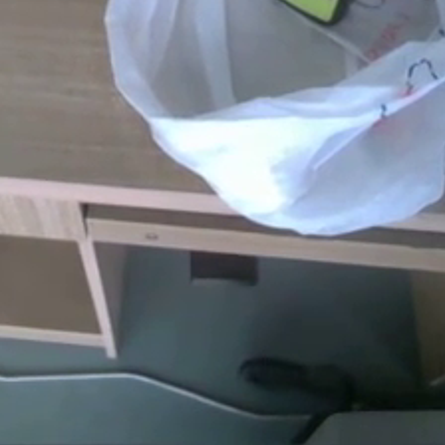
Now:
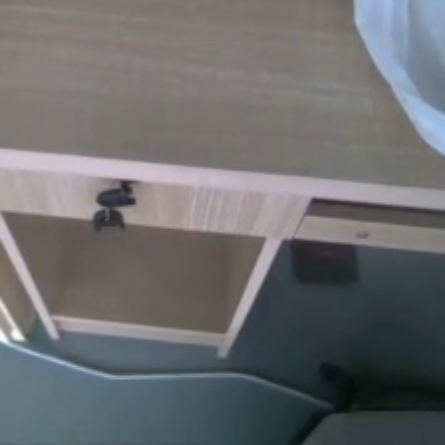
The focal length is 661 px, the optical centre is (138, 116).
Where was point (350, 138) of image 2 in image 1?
[93, 139]
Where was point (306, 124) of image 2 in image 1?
[52, 125]
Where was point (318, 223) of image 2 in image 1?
[102, 225]
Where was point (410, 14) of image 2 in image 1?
[178, 13]
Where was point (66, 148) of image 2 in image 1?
out of view
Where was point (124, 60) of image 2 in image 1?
out of view
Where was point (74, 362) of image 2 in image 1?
out of view
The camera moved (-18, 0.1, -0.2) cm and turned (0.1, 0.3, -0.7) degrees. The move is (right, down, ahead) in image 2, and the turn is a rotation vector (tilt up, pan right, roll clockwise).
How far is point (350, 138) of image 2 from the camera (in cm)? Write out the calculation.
Match in image 1: (93, 139)
Lens distortion: small
Without the rotation = (93, 139) rotated by (-0.1, -0.3, 0.7) degrees = (89, 140)
Shift in x = 89 - 350 = -261 px
Pixels from centre = 89 - 138 = -49 px
Depth = (focal length × move right - pixels from centre × move ahead) / shift = (661 × (-18) - (-49) × (-0.2)) / (-261) = (-11898 - 9.8) / (-261) = -11907.8 / (-261) = 45.6 cm
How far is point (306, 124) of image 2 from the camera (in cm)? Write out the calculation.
Match in image 1: (52, 125)
Lens distortion: small
Without the rotation = (52, 125) rotated by (-0.1, -0.3, 0.7) degrees = (48, 125)
Shift in x = 48 - 306 = -258 px
Pixels from centre = 48 - 138 = -90 px
Depth = (focal length × move right - pixels from centre × move ahead) / shift = (661 × (-18) - (-90) × (-0.2)) / (-258) = (-11898 - 18) / (-258) = -11916 / (-258) = 46.2 cm
